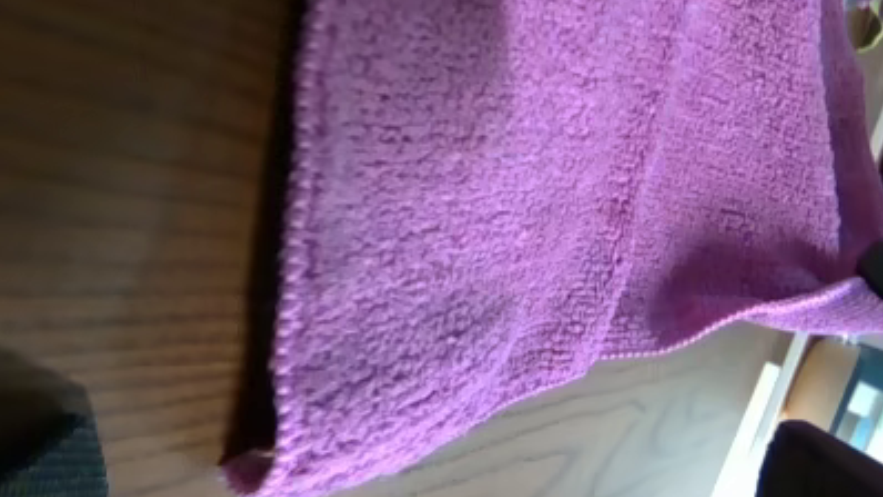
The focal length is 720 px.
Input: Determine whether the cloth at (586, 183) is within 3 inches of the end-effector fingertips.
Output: no
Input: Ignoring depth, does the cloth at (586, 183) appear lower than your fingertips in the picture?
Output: no
